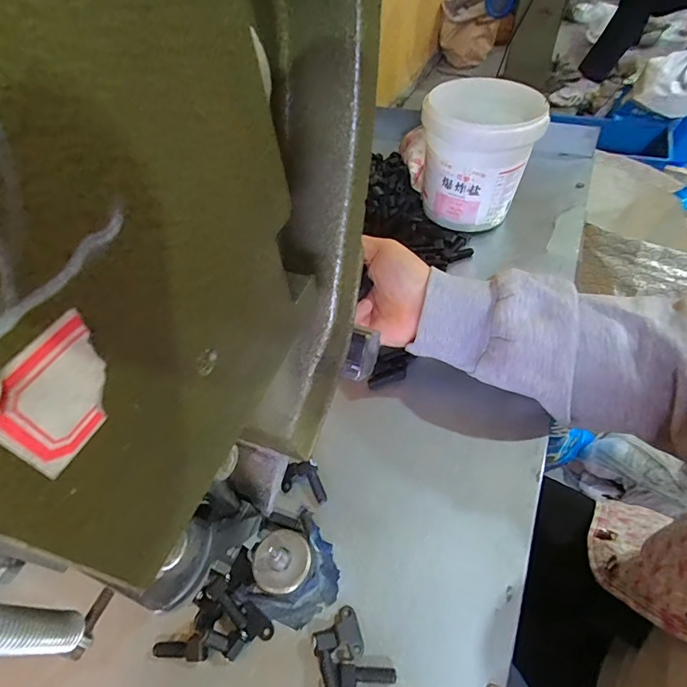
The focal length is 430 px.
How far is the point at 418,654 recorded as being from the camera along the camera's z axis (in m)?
0.27

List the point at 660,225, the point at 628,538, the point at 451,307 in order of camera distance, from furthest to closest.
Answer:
the point at 660,225 → the point at 628,538 → the point at 451,307

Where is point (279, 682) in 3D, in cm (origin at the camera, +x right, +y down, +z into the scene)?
(-4.0, 21.1, 27.1)

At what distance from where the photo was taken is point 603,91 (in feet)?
7.23

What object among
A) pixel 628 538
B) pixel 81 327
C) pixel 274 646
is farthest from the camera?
pixel 628 538

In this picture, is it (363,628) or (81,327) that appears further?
(363,628)

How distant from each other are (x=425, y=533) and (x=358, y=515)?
1.97 inches

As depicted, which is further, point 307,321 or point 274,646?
point 274,646

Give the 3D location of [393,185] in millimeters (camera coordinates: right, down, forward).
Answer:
(64, -202, 554)

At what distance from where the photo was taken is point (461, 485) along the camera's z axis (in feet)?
1.11

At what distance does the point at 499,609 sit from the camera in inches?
11.23

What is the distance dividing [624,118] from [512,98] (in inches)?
67.87

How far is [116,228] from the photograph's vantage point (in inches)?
2.61

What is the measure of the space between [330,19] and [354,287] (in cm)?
8.4

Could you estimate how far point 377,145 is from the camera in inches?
27.29

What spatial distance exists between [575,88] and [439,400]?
2467 mm

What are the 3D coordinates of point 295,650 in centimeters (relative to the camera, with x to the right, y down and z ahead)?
(-3.1, 19.7, 27.9)

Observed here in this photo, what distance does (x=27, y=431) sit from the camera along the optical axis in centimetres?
6.1

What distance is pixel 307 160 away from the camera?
0.15 meters

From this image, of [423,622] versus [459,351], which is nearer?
[423,622]

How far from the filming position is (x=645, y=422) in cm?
32.6

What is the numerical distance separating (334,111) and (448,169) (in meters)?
0.35

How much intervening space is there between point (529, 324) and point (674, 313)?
0.11 m
